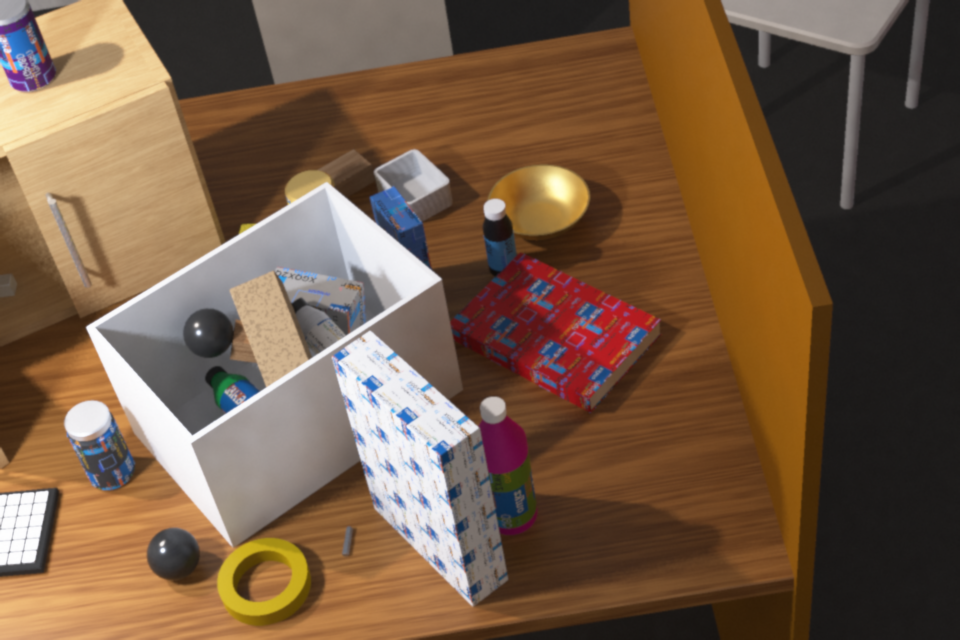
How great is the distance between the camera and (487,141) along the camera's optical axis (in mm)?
2494

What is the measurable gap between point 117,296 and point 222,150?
0.350 m

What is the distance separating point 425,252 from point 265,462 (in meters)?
0.394

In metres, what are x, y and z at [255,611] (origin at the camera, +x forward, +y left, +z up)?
(1.916, 0.275, -0.358)

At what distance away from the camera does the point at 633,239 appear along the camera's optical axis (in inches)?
90.83

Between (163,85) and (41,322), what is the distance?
1.405 ft

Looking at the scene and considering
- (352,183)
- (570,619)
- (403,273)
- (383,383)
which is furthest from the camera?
(352,183)

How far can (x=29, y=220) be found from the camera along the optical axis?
2.468m

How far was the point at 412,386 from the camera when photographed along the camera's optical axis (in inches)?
69.40

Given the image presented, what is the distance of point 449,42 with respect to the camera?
11.834 ft

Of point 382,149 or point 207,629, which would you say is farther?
point 382,149

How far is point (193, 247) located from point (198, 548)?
54.6cm

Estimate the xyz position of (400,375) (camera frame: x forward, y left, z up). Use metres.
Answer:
(1.776, 0.090, -0.063)

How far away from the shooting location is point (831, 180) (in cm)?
356.8

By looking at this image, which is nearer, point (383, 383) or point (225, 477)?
point (383, 383)

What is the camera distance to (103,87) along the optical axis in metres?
2.155

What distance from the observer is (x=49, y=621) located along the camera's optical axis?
77.60 inches
